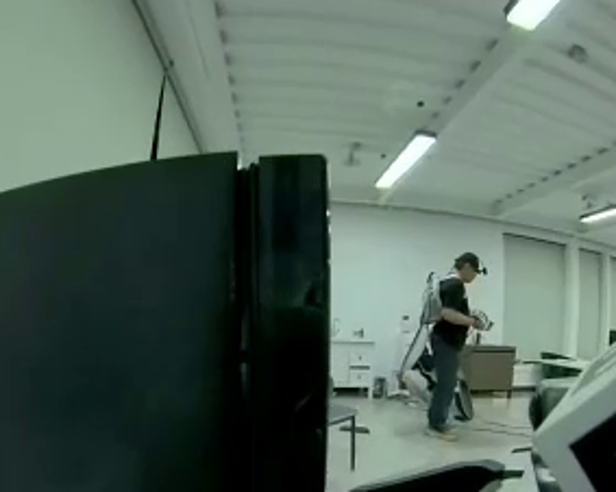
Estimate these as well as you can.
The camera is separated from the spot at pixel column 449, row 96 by 3.0 meters.
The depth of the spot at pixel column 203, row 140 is 3.1 meters.
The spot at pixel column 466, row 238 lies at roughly 5.4 meters from the camera.
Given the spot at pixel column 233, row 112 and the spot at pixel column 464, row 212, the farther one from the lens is the spot at pixel column 464, row 212.
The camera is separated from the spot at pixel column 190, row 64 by 2.1 meters.
